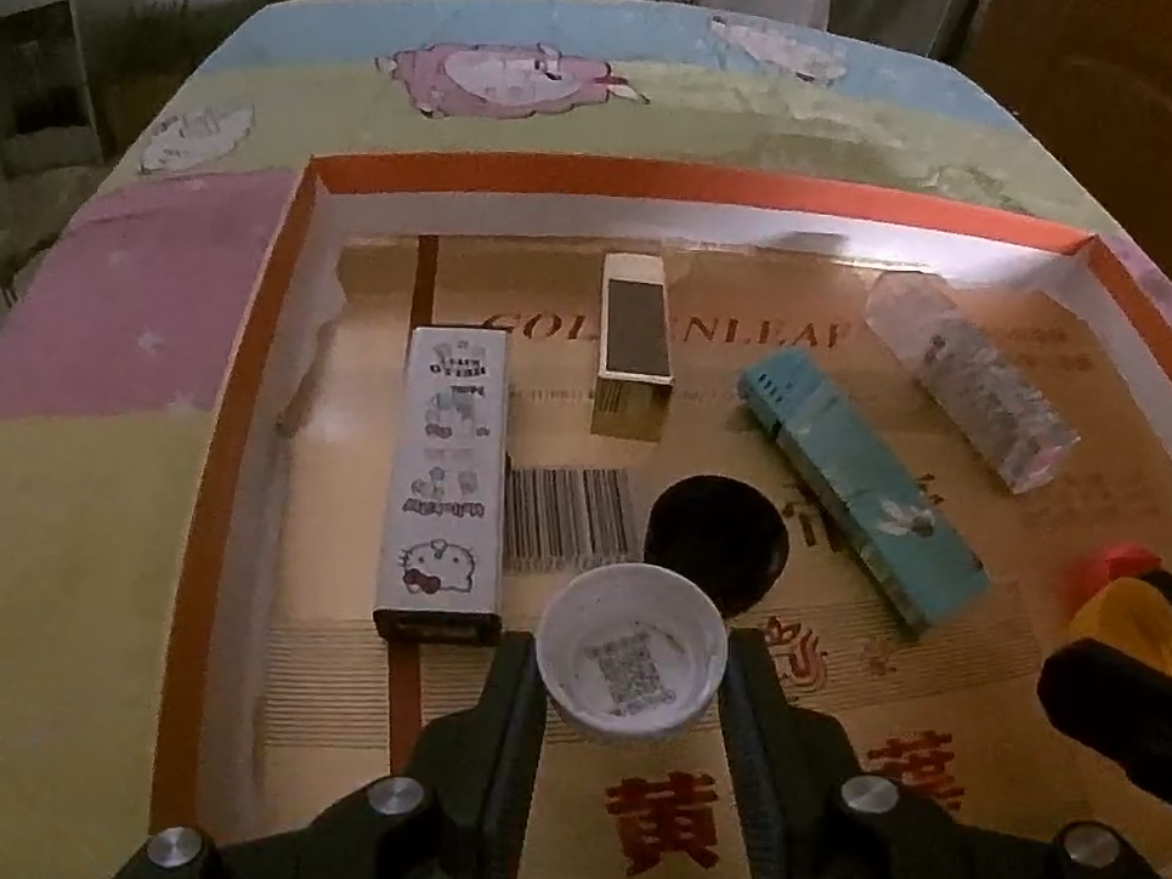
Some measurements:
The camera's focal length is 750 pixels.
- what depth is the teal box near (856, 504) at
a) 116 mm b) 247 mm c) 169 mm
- c) 169 mm
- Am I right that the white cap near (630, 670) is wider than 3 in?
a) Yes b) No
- b) No
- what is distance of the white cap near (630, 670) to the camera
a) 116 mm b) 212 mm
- a) 116 mm
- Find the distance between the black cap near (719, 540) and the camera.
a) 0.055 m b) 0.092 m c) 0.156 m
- c) 0.156 m
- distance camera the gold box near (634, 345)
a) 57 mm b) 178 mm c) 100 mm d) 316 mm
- b) 178 mm
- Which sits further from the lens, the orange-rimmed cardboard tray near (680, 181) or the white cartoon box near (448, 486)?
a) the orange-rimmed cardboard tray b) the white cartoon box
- a) the orange-rimmed cardboard tray
